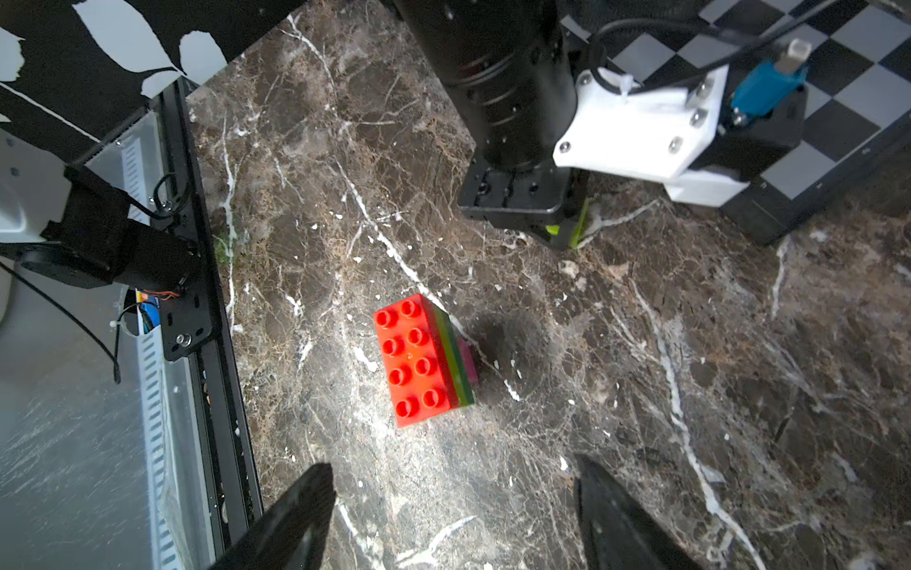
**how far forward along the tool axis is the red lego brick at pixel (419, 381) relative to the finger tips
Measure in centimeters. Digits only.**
7.3

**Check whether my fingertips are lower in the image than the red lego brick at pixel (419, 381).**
yes

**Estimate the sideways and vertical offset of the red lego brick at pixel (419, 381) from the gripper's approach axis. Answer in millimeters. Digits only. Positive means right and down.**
-19, 29

